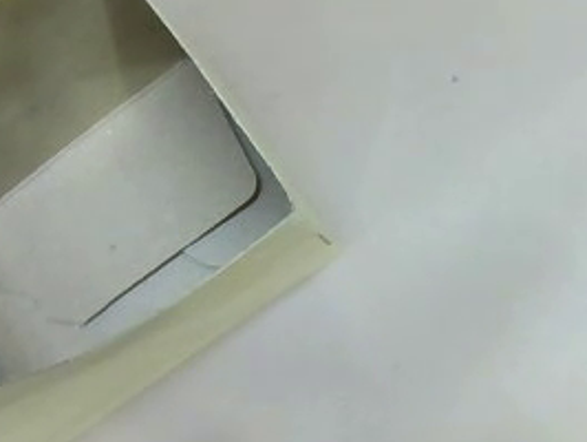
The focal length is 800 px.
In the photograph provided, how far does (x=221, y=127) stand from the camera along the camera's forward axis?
0.839ft

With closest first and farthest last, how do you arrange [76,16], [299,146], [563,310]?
[76,16] < [563,310] < [299,146]

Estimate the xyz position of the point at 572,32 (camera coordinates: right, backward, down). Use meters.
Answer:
(0.088, -0.241, -0.062)

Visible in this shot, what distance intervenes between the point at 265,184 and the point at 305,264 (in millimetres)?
34

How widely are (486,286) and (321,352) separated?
5.4 cm

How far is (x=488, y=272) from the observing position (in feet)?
0.769

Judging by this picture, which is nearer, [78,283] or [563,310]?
[563,310]

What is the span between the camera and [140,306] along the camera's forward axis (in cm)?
25.2

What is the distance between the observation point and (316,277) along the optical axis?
244 mm

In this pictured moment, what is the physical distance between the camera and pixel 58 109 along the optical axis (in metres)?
0.241

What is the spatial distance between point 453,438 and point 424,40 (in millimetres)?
124

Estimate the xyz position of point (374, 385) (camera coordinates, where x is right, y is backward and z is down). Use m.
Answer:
(0.024, -0.236, 0.049)

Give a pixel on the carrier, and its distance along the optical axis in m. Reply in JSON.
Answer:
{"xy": [36, 224], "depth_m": 0.263}

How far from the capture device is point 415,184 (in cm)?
24.3

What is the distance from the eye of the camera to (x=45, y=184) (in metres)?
0.265

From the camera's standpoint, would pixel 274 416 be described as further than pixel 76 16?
Yes

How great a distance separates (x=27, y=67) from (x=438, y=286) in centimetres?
13.5

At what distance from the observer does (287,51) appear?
257 millimetres
